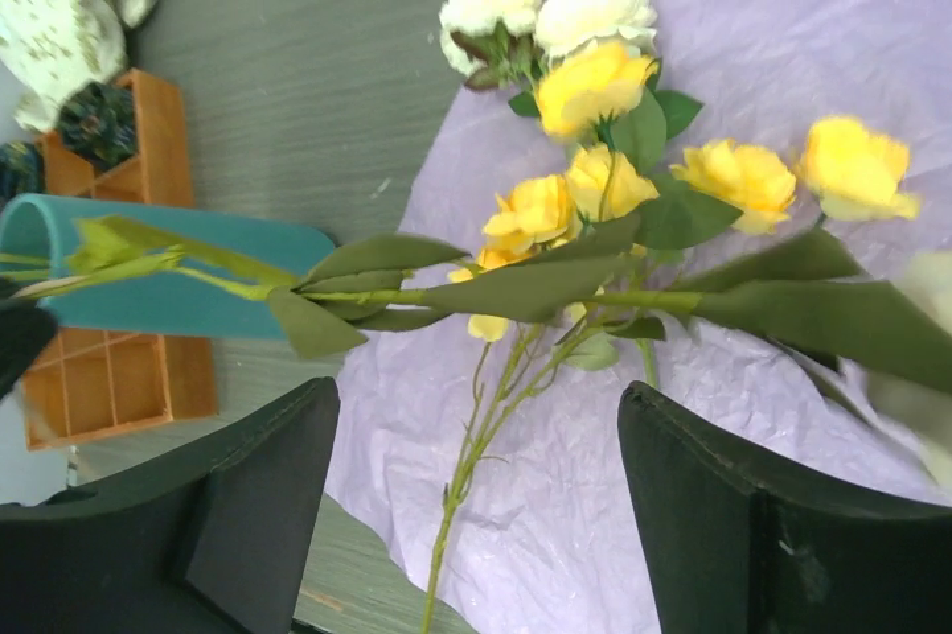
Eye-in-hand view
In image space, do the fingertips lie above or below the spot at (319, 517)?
above
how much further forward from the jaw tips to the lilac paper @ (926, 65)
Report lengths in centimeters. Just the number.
21.3
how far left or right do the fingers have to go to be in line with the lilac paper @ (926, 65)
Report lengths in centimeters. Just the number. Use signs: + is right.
23.6
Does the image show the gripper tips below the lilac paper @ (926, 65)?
yes
